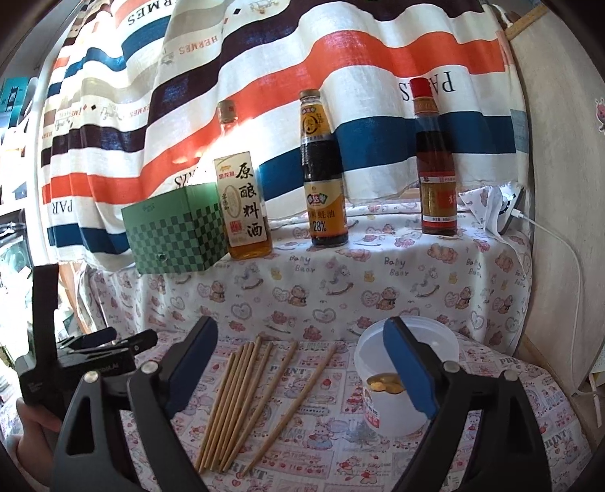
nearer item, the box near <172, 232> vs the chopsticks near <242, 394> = The chopsticks.
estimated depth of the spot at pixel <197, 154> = 0.412 m.
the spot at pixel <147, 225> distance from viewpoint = 0.325 m.
